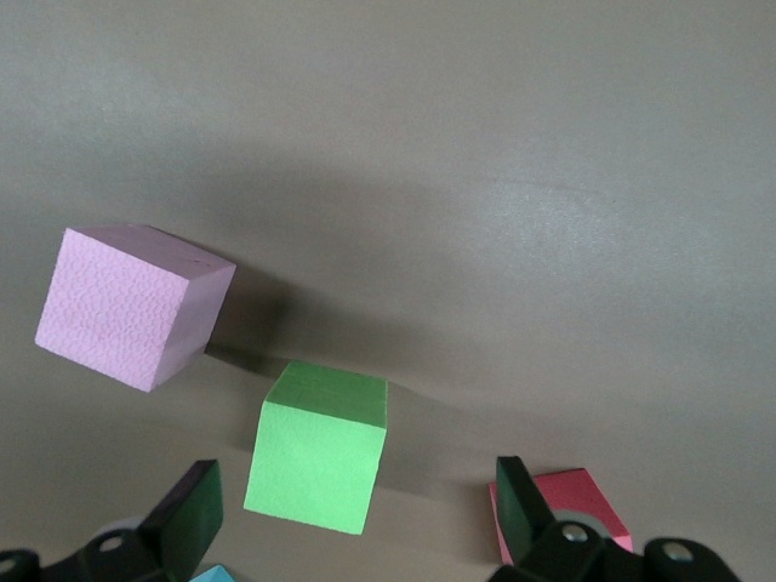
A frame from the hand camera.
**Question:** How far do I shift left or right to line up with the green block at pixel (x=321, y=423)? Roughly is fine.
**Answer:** left: 22 millimeters

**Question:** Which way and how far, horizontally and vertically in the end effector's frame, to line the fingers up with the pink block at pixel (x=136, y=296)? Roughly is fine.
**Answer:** left: 105 millimeters and up: 52 millimeters

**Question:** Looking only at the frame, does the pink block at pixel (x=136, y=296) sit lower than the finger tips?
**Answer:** no

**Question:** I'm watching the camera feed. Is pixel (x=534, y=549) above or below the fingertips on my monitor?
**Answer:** below

